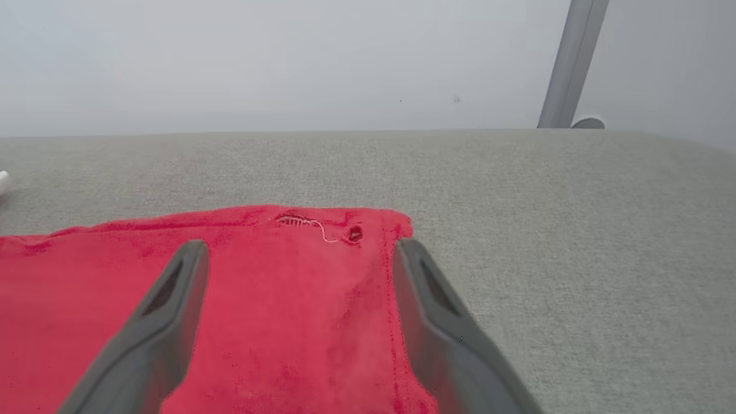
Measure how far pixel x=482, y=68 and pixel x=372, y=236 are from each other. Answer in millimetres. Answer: roughly 353 mm
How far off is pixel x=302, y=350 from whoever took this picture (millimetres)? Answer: roughly 218 mm
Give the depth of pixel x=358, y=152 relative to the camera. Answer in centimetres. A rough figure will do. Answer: roughly 37 cm
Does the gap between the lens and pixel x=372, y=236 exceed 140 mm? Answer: yes
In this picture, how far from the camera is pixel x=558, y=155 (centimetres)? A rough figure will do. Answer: roughly 38 cm
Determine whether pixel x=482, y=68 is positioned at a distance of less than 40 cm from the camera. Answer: no
